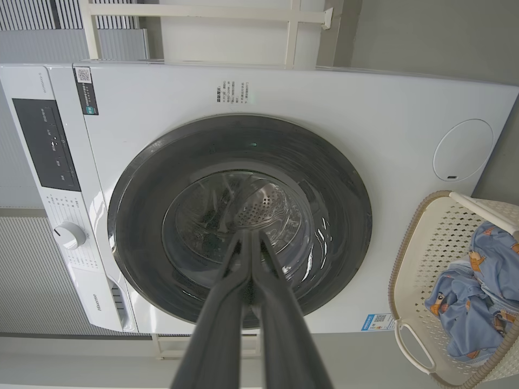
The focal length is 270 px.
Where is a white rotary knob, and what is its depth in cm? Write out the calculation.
Pixel: (70, 235)
Opposite edges: (61, 223), (77, 247)
Size in the image = √((77 − 61)² + (247 − 223)²) = 29 px
True size ≈ 5.2 cm
Depth = focal length × true size / size in the image = 270 × 5.2 / 29 = 48.4 cm
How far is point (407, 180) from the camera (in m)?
0.46
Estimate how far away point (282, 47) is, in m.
1.14
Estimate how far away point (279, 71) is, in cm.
37.4
